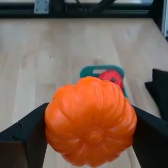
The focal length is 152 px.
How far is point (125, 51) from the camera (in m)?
0.465
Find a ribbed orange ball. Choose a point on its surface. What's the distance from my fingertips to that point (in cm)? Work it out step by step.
Where the fingertips would meet: at (90, 111), depth ≈ 11.0 cm
Ribbed orange ball: at (90, 121), depth ≈ 7.2 cm
Ahead = object depth - fingertip depth = 7.2 - 11.0 = -3.8 cm
Right of the fingertips ≈ -0.3 cm
Down from the fingertips ≈ -0.2 cm
Total distance = sqrt(ahead^2 + right^2 + down^2) = sqrt((-3.8)^2 + (-0.3)^2 + (-0.2)^2) = 3.8 cm
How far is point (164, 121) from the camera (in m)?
0.076
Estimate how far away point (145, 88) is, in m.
0.387
